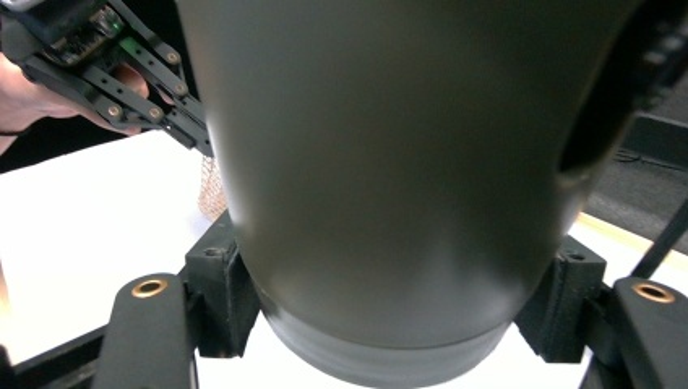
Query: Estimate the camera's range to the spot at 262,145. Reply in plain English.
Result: The image puts the spot at 262,145 at a depth of 5cm.
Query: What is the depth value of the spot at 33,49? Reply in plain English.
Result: The range from the camera to the spot at 33,49 is 20cm.
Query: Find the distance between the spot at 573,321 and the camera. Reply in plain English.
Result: From the lens, the spot at 573,321 is about 7cm away.
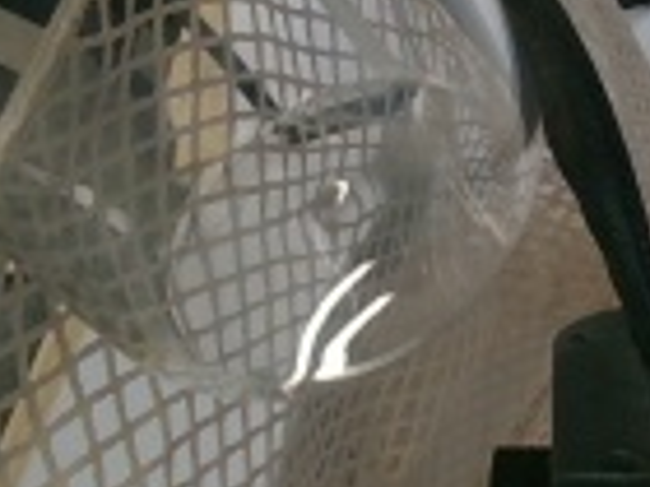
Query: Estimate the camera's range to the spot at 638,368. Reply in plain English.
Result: The image puts the spot at 638,368 at a depth of 11cm.
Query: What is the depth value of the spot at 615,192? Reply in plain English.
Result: The range from the camera to the spot at 615,192 is 13cm.
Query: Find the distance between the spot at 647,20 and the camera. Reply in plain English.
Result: From the lens, the spot at 647,20 is about 36cm away.
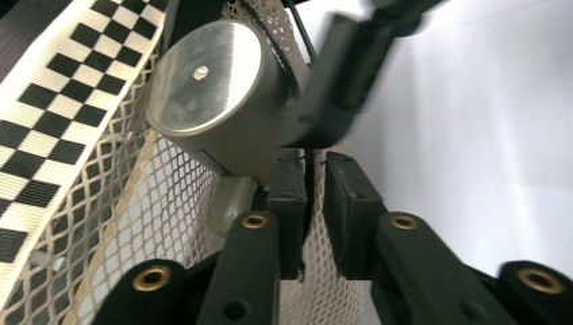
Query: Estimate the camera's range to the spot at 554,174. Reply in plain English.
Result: The image puts the spot at 554,174 at a depth of 21cm.
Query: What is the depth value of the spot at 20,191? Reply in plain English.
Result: The range from the camera to the spot at 20,191 is 10cm.
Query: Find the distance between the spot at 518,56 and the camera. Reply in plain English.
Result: From the lens, the spot at 518,56 is about 26cm away.
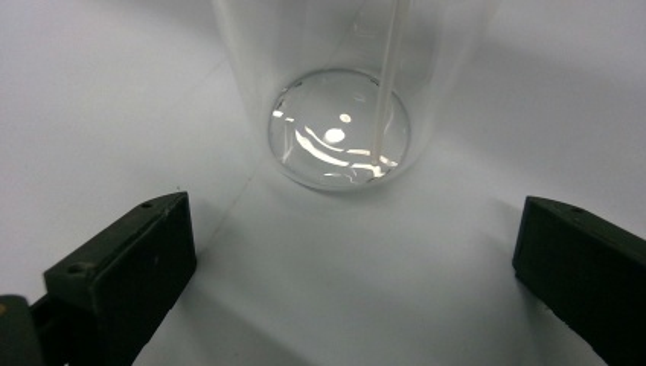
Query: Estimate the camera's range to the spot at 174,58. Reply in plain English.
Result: The image puts the spot at 174,58 at a depth of 13cm.
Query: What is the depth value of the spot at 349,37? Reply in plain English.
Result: The range from the camera to the spot at 349,37 is 14cm.
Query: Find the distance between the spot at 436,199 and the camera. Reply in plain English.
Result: From the lens, the spot at 436,199 is about 10cm away.
